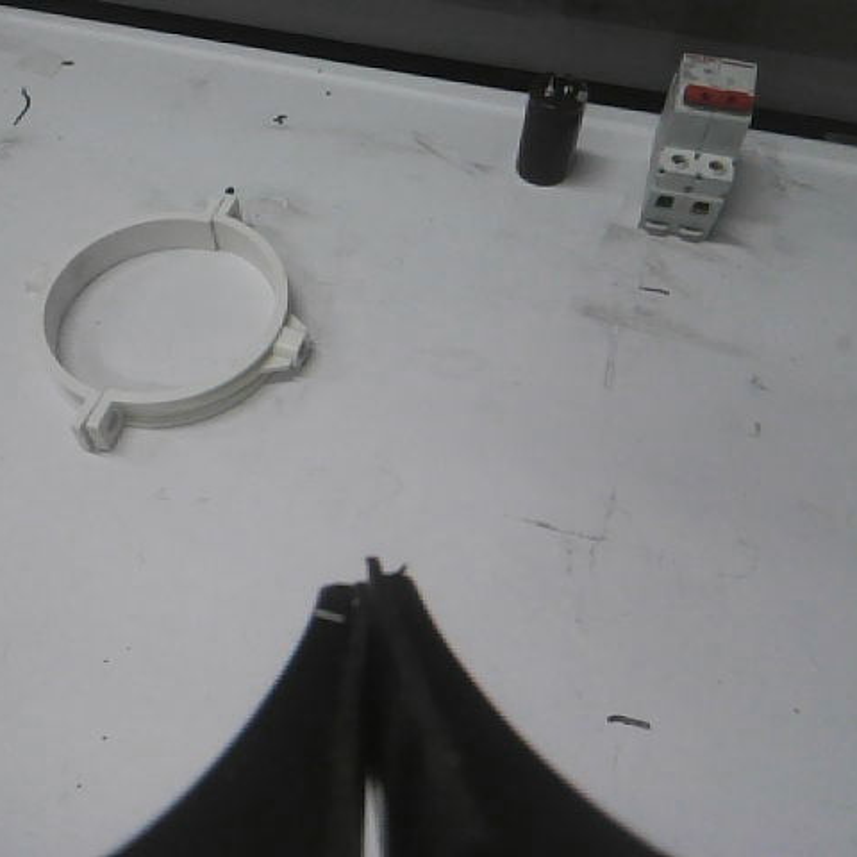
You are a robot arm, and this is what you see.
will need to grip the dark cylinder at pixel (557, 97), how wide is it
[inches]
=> 1.1 in
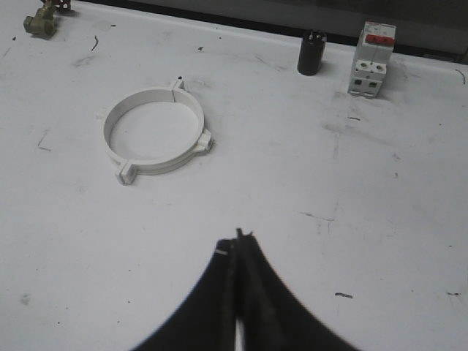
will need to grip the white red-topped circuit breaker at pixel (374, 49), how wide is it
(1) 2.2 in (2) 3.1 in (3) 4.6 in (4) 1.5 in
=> (4)
